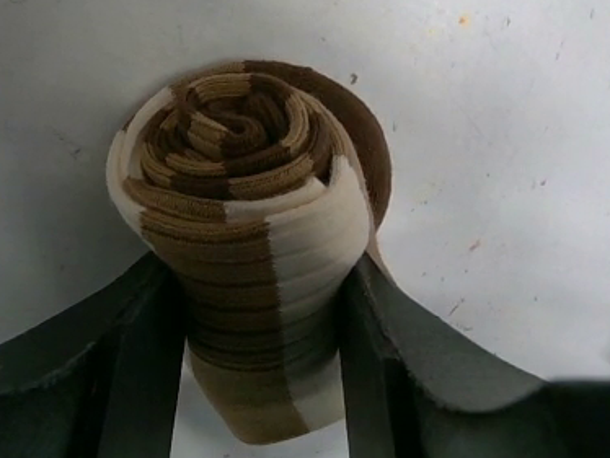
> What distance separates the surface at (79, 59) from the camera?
about 122 millimetres
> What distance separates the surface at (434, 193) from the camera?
about 214 millimetres
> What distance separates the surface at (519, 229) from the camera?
about 261 millimetres
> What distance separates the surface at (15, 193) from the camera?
about 126 millimetres
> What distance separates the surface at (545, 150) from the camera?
about 247 millimetres
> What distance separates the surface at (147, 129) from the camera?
about 124 millimetres
